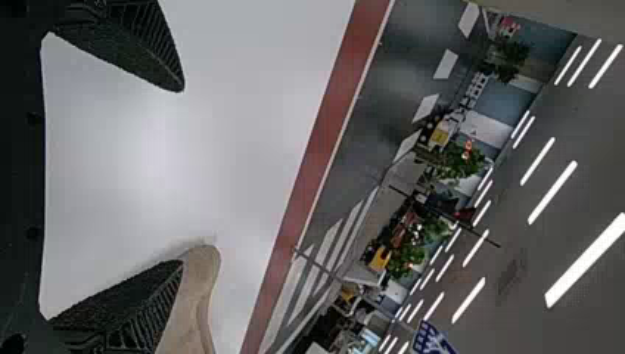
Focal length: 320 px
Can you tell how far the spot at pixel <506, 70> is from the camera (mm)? 12684 mm.
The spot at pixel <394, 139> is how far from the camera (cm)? 585.0 cm.
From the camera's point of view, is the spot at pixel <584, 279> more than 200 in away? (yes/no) No
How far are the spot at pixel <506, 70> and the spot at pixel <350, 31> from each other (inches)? It comes to 519.4 in.
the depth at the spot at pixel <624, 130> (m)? It's about 4.236 m away.
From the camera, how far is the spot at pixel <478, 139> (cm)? Maybe 1394.5 cm.
